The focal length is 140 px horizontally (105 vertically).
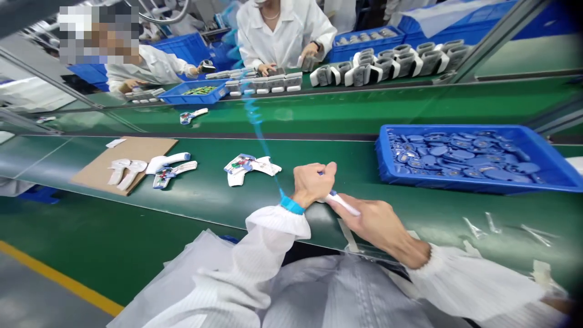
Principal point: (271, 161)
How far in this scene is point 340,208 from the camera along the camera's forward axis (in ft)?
0.861

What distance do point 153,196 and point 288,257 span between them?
1.599ft

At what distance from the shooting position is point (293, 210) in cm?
25.5

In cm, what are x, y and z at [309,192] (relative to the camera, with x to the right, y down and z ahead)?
(7.0, 7.6, 26.5)

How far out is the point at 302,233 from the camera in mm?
239

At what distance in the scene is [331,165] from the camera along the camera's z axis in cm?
29.2

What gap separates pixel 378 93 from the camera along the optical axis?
25.13 inches

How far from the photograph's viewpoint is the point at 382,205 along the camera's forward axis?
0.226 meters

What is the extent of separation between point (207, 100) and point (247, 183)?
628 millimetres

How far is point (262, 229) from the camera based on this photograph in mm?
245

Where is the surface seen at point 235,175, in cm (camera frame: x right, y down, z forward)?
(-10.4, 5.0, 40.3)

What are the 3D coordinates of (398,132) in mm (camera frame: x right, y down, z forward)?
(318, -98, 357)

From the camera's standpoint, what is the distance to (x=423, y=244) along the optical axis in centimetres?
20.0

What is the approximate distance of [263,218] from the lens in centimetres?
25.4

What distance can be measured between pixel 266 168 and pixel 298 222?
20.0cm

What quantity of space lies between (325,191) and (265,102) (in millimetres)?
730
